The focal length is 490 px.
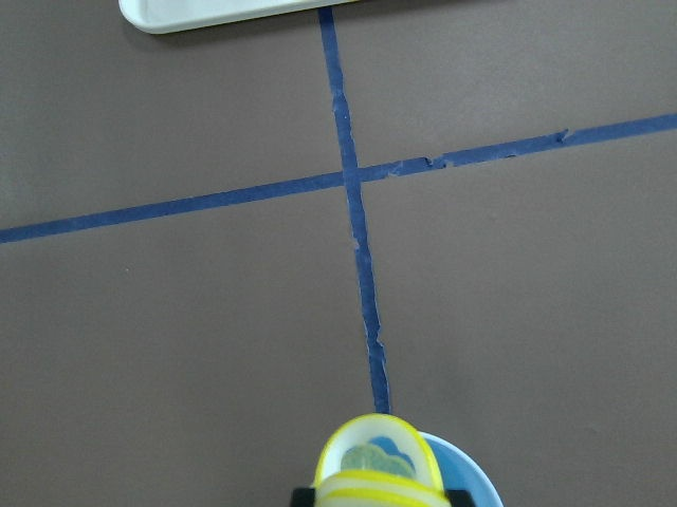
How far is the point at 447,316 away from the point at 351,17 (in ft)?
0.709

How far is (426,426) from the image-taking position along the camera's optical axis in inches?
10.49

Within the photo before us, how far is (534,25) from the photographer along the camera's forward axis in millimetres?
319

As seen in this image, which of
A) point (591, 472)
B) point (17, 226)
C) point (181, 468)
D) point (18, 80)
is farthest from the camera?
point (18, 80)

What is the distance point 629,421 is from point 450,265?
0.123m

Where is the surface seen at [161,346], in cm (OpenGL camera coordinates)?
(-10.9, -5.8, -29.8)

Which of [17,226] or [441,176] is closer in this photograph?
[441,176]

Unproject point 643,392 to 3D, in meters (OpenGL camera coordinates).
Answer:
(0.160, -0.074, -0.256)

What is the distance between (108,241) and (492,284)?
244mm

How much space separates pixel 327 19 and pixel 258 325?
217 millimetres

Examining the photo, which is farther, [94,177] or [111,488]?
[94,177]

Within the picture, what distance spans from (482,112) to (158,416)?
10.69 inches

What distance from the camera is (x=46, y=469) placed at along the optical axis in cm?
28.9

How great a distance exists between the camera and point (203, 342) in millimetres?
295

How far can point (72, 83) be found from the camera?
35.8 centimetres

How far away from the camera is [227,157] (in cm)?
32.5

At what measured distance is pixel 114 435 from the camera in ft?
0.947

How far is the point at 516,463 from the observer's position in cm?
25.6

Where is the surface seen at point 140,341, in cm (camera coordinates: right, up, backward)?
(-12.3, -5.5, -30.1)

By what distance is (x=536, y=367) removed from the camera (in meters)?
0.267

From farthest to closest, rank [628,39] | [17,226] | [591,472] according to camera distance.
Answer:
[17,226] > [628,39] > [591,472]

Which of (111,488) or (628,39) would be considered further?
(628,39)

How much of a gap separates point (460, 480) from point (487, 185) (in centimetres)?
17.3
